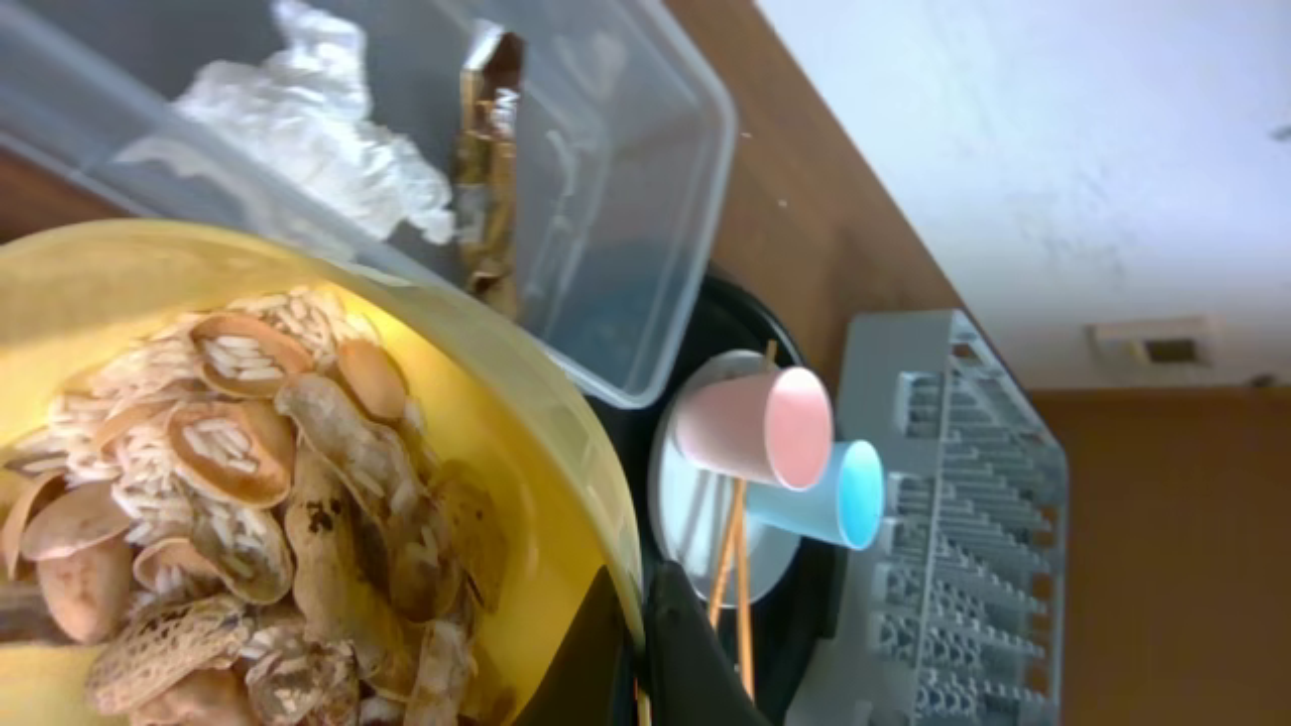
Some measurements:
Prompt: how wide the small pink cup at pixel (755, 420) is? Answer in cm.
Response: 6.5

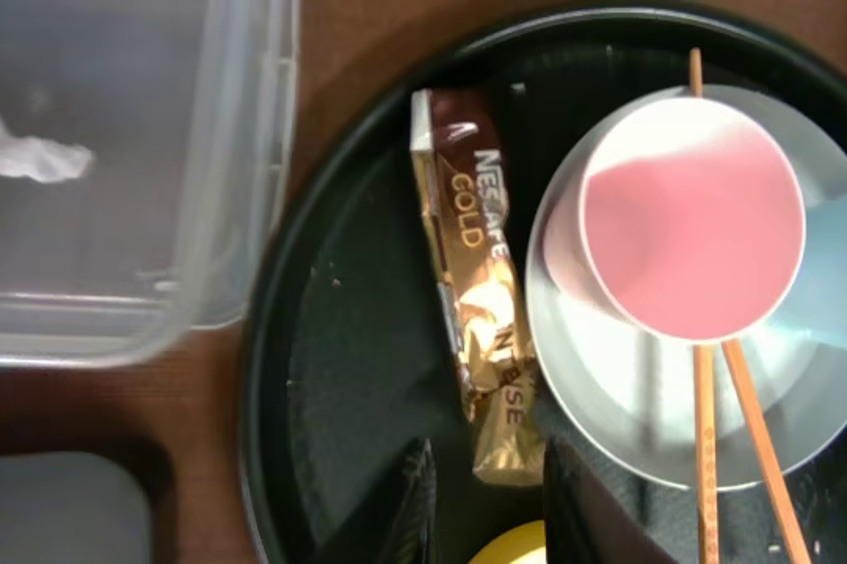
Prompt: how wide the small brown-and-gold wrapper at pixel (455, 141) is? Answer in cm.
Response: 3.3

